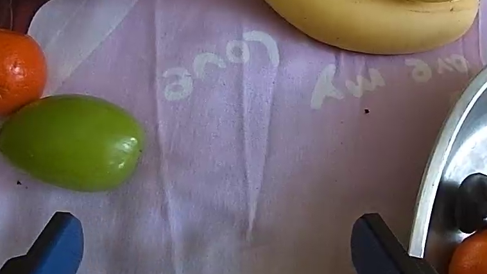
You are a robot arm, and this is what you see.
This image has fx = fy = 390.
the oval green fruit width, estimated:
1.4 inches
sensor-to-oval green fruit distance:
5.1 inches
